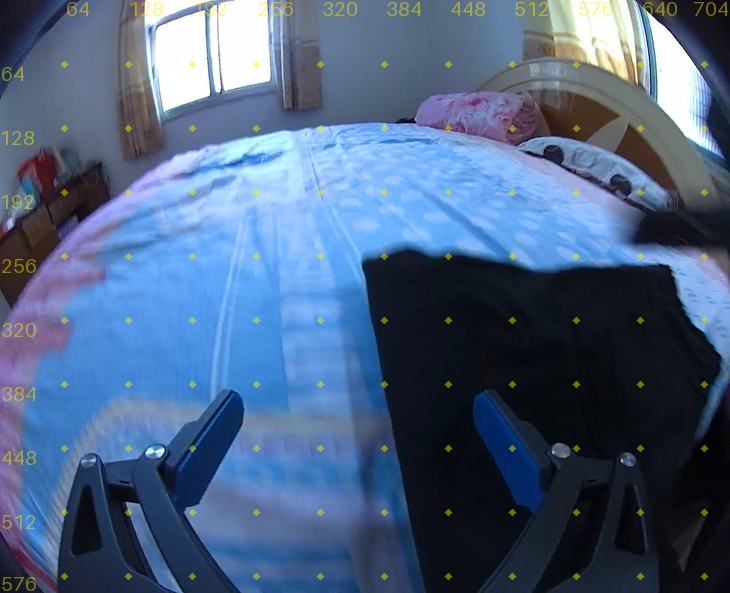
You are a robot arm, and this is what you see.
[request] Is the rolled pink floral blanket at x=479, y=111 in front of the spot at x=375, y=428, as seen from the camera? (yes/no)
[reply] no
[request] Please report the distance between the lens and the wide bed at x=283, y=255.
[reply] around 10.7 in
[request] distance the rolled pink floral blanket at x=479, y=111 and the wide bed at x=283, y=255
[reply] around 47.9 in
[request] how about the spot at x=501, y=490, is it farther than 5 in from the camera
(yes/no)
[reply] no
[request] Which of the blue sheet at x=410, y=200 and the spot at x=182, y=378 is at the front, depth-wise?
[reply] the spot at x=182, y=378
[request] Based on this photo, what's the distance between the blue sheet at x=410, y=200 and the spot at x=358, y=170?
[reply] around 6.9 in
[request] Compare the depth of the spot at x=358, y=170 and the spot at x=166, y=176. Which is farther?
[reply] the spot at x=166, y=176
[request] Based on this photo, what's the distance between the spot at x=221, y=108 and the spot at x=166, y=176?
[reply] around 58.8 in
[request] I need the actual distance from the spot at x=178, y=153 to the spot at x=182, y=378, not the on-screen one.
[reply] around 91.4 in
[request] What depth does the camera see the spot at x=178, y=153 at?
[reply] around 63.3 in
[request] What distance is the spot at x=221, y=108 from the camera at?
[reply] around 59.9 in
